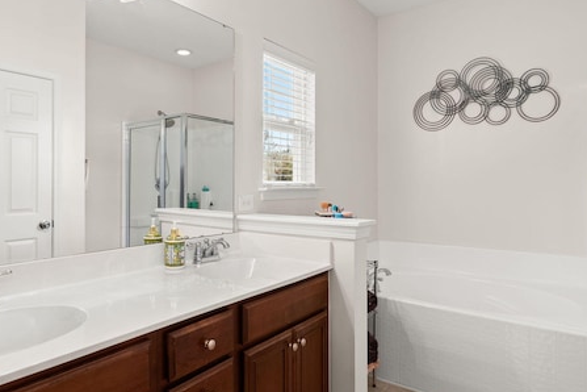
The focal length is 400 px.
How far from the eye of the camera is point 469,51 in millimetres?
3358

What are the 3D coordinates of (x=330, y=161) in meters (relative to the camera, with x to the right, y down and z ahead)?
(0.27, -0.26, 3.04)

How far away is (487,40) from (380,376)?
2.67 meters

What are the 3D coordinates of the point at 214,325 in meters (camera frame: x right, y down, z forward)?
(-0.25, 0.41, 1.24)

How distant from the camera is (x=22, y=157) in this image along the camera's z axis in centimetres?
126

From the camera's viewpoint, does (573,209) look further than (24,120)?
Yes

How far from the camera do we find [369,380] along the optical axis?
262cm

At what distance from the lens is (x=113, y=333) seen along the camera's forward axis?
3.13ft

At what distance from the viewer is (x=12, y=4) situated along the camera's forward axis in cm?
125

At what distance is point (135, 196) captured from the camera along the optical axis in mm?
1648

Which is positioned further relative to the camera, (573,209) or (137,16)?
(573,209)

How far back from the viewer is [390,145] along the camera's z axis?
3.71m

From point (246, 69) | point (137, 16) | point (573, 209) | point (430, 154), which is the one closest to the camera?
point (137, 16)

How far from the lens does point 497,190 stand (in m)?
3.27

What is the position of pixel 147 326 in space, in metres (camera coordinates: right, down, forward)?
(-0.39, 0.34, 1.02)

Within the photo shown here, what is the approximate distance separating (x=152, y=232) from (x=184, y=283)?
367 millimetres

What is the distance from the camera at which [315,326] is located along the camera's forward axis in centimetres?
173

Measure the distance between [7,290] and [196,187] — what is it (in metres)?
0.91

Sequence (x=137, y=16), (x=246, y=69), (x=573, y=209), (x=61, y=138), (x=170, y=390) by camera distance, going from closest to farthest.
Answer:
1. (x=170, y=390)
2. (x=61, y=138)
3. (x=137, y=16)
4. (x=246, y=69)
5. (x=573, y=209)

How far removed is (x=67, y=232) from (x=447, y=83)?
3114mm

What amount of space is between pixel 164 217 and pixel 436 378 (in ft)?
6.13

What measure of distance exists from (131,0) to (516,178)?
2.92 metres

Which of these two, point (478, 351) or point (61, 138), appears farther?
point (478, 351)
